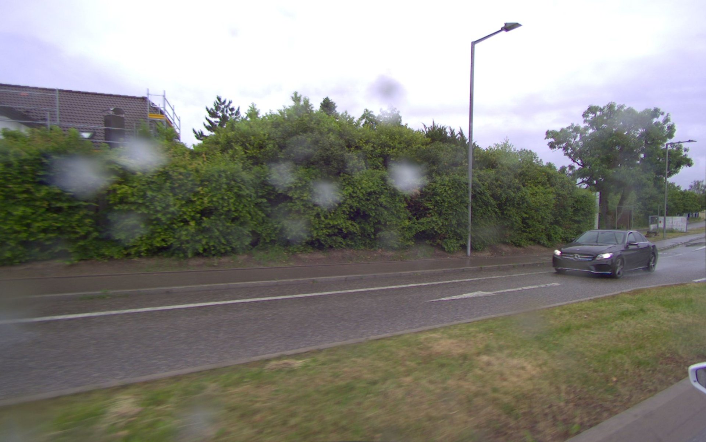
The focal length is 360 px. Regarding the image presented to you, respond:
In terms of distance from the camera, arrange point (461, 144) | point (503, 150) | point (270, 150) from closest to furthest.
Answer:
point (270, 150), point (461, 144), point (503, 150)

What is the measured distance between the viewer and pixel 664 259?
13.8m

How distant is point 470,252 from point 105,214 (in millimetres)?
12369

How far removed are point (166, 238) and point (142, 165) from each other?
1.95 meters

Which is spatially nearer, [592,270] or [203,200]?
[203,200]

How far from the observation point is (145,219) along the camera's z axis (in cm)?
887

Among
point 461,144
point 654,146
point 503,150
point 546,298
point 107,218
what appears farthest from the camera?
point 654,146

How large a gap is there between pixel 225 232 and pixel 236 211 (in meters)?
0.66

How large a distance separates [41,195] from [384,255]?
358 inches

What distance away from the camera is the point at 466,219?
14.4m

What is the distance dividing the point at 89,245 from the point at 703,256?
2468cm

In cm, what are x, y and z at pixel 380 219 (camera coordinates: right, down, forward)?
(87, -14, 1254)

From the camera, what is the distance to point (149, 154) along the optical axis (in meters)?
9.70

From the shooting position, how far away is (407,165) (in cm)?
1497

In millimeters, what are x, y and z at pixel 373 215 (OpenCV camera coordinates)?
(626, -265, 12475)

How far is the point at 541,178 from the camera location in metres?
17.9

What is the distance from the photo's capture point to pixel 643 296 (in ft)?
22.1

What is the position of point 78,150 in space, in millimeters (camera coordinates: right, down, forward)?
(-6436, -1635, 8415)

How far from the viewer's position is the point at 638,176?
98.4 ft

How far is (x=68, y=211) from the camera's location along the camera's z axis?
8.12 metres

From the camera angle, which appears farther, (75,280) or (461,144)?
(461,144)

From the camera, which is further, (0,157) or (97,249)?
(97,249)

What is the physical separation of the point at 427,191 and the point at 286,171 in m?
5.76
